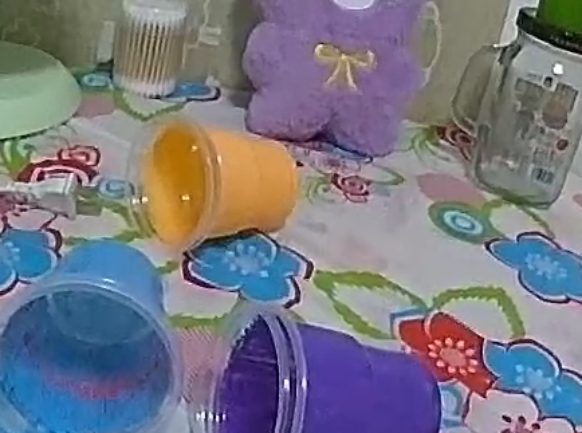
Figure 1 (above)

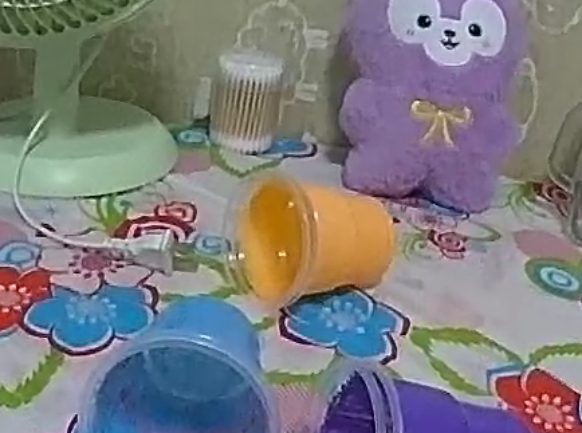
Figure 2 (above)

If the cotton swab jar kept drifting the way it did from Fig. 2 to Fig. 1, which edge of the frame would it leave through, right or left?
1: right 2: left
2
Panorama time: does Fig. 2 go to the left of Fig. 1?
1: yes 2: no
1
